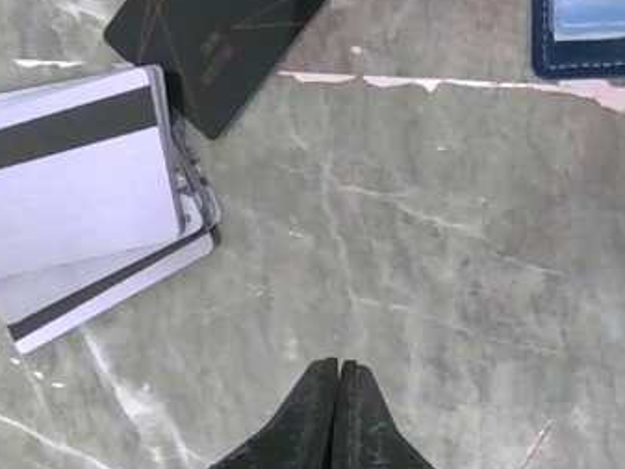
Question: Depth reading at the point at (x=497, y=134) (cm)? Digits only.
Answer: 23.0

Question: Verify: the point at (x=585, y=388) has smaller depth from the camera than the point at (x=173, y=316). Yes or no?
Answer: yes

Question: How far apart are the point at (x=38, y=56) and the point at (x=160, y=382) in real space, point to point (cm)? Digits only.
Answer: 11.8

Question: closest to cam between the point at (x=160, y=382) and the point at (x=522, y=316)?
Answer: point at (x=522, y=316)

